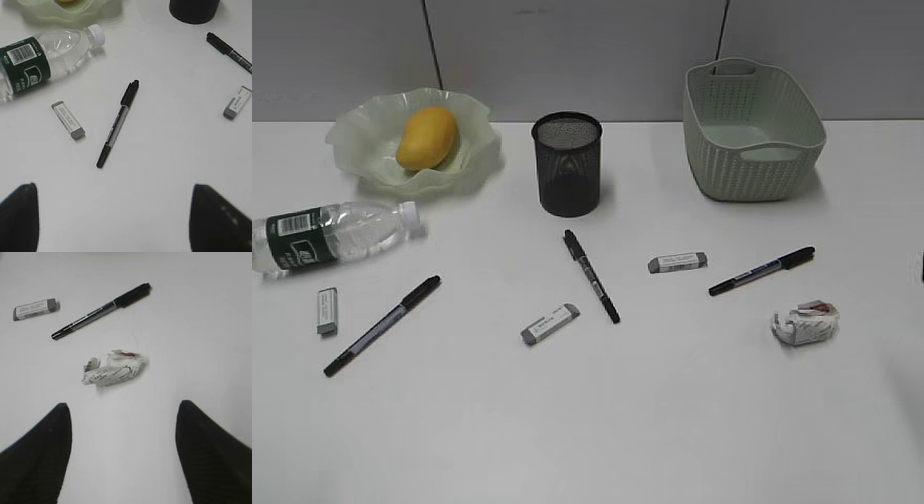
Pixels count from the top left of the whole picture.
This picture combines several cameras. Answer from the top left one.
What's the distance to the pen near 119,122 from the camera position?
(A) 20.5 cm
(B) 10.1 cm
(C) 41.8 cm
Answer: C
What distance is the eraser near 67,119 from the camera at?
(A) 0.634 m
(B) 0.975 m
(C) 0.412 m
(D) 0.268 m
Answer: C
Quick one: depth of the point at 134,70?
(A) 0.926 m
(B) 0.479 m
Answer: B
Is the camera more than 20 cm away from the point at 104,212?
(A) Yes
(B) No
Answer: A
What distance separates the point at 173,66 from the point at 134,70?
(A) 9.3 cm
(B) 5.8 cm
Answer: B
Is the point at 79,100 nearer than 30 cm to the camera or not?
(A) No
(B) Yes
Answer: A
